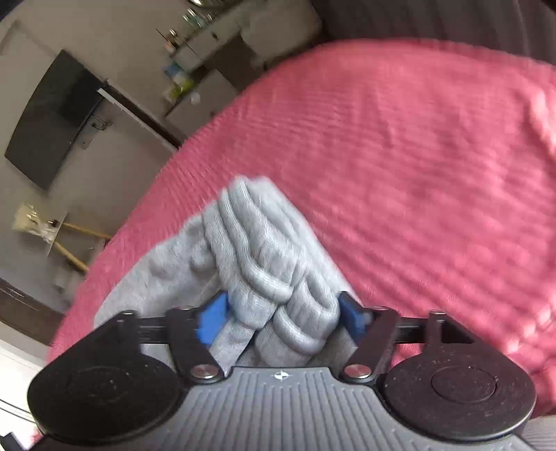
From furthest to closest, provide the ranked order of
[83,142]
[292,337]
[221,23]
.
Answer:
[83,142] > [221,23] > [292,337]

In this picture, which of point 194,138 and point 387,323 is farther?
point 194,138

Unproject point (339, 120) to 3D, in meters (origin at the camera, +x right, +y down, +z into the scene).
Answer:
(0.074, -0.146, 0.302)

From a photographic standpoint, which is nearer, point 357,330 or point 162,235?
point 357,330

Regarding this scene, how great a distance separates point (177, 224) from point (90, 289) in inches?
18.55

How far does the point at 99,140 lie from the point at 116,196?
457 millimetres

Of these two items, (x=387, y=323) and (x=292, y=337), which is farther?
(x=292, y=337)

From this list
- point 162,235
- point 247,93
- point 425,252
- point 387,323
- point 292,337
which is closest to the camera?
point 387,323

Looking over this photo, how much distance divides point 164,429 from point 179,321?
0.05m

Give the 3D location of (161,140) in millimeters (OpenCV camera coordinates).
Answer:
(-759, -597, 1427)

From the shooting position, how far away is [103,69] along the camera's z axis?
1099 mm

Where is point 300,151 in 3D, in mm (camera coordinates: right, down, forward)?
(23, -108, 320)

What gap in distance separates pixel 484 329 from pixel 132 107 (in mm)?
1710

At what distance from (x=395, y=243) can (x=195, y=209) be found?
33.2 cm

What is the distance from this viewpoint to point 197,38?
101.6 cm

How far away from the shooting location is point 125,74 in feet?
3.92

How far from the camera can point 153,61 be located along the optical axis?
4.014 feet

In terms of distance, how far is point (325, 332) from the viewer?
11.4 centimetres

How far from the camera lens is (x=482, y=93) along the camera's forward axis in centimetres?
19.5

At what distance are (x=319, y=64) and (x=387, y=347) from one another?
1.748 ft

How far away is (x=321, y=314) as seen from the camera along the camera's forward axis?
0.379 ft

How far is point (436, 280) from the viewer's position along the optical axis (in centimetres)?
15.4

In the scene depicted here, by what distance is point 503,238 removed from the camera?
0.13 m
